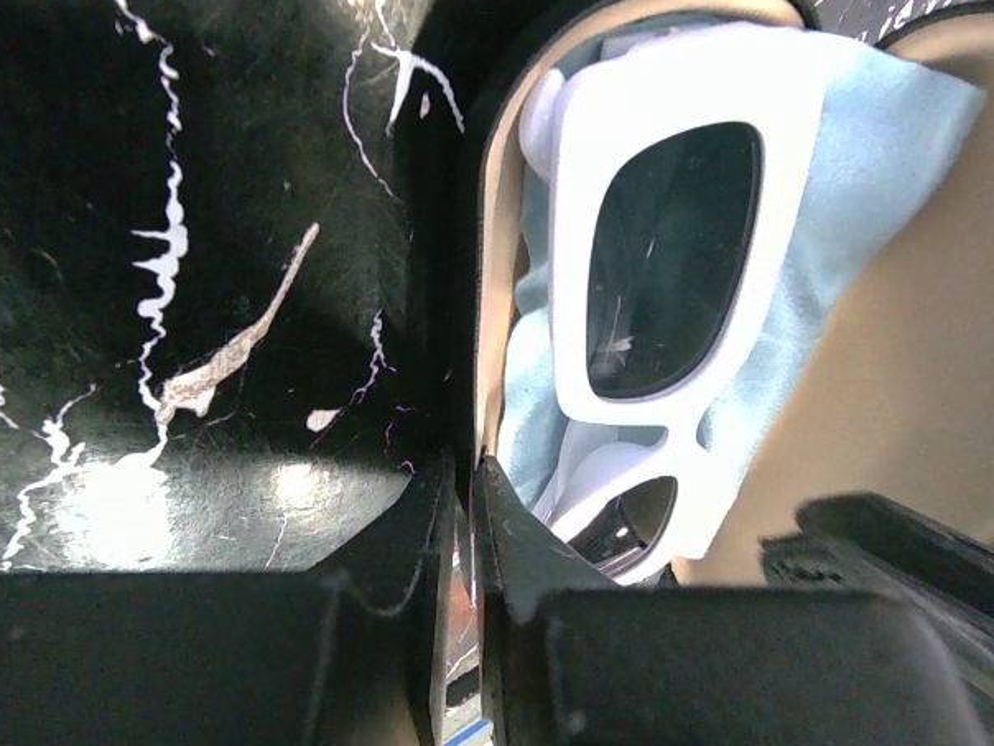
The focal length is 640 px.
In this image, the depth of the light blue cloth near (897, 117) is roughly 9.6 centimeters.
The left/right displacement of the light blue cloth relative to the tool tip is 6.6 centimeters to the right.
